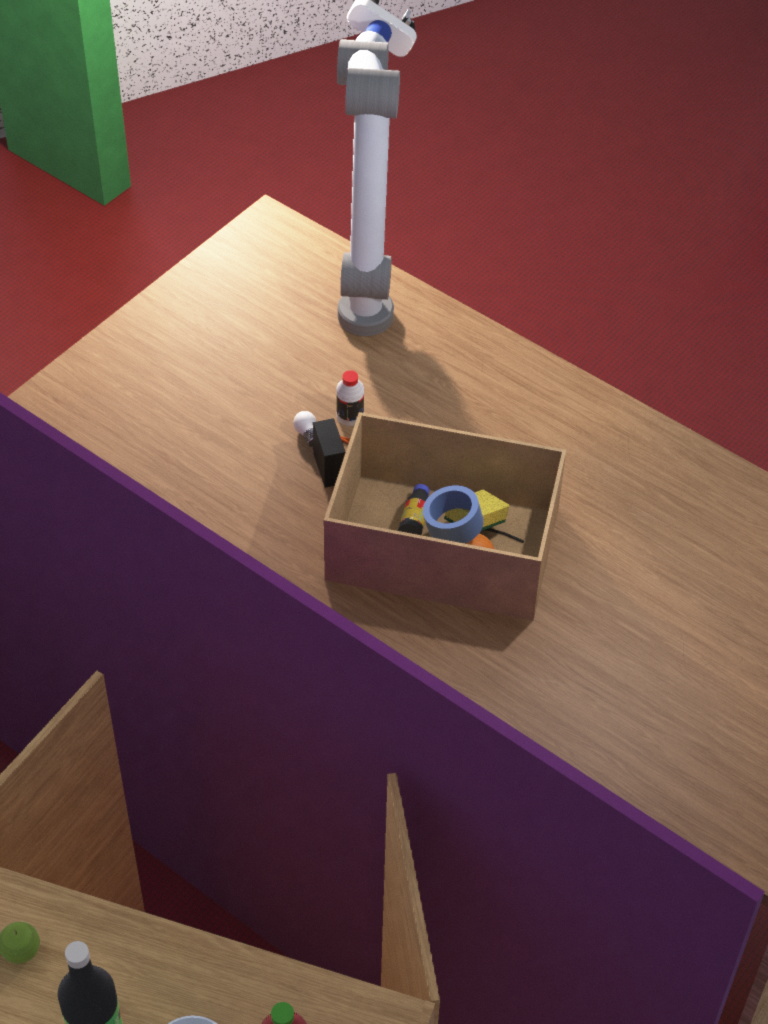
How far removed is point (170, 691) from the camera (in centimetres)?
336.7

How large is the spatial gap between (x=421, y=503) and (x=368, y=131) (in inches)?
27.63

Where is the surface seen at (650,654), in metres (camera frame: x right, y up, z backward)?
(0.464, -0.248, -3.268)

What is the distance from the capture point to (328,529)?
3247 millimetres

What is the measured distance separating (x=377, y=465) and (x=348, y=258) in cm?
45.5

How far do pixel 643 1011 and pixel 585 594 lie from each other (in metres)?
0.756

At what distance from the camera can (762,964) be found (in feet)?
10.140

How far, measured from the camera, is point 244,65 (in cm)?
569.0

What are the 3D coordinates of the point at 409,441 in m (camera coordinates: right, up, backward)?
(0.046, 0.128, -3.411)

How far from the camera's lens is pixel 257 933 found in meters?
3.857

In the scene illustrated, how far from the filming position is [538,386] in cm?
367.5

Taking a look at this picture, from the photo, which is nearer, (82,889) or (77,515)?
(77,515)

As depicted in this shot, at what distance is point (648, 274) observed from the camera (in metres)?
5.137

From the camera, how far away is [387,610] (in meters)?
3.320

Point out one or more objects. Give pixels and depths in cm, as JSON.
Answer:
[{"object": "box", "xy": [328, 450], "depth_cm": 343.9}, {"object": "bulb", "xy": [305, 425], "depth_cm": 355.0}]

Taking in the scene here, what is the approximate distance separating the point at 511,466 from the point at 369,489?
278 millimetres

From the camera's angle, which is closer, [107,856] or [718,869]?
[718,869]

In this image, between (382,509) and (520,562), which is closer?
(520,562)
